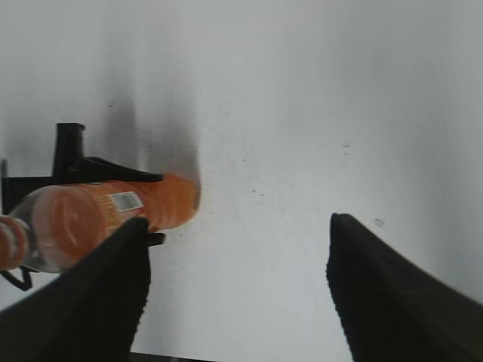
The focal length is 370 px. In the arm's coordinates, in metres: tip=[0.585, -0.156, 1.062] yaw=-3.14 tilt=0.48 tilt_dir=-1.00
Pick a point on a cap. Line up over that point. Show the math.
Cap: at (6, 243)
Going straight down, the gripper lands at: (306, 185)
Gap right in the image ~ -0.144 m
Gap up in the image ~ -0.018 m
Image right, in the arm's axes = (cos(yaw), sin(yaw)) = (cos(-3.14), sin(-3.14)) = (-1.000, -0.002)
Image up, in the arm's axes = (-sin(yaw), cos(yaw)) = (0.002, -1.000)
Move = gap right * image right + gap up * image up = -0.144 * (-1.000, -0.002) + (-0.018) * (0.002, -1.000) = (0.144, 0.018) m
Target = tip + move = (0.585, -0.156) + (0.144, 0.018) = (0.729, -0.138) m
Distance to move = sqrt(0.144**2 + 0.018**2) = 0.145 m
Already lined up (within 0.02 m)? 0.145 >= 0.02, so no
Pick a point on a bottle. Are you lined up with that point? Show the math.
Bottle: at (106, 212)
Going straight down, the gripper lands at: (306, 185)
Gap right in the image ~ -0.125 m
Gap up in the image ~ -0.009 m
Image right, in the arm's axes = (cos(yaw), sin(yaw)) = (cos(-3.14), sin(-3.14)) = (-1.000, -0.002)
Image up, in the arm's axes = (-sin(yaw), cos(yaw)) = (0.002, -1.000)
Move = gap right * image right + gap up * image up = -0.125 * (-1.000, -0.002) + (-0.009) * (0.002, -1.000) = (0.125, 0.009) m
Target = tip + move = (0.585, -0.156) + (0.125, 0.009) = (0.710, -0.147) m
Distance to move = sqrt(0.125**2 + 0.009**2) = 0.125 m
Lined up (within 0.02 m)? 0.125 >= 0.02, so no
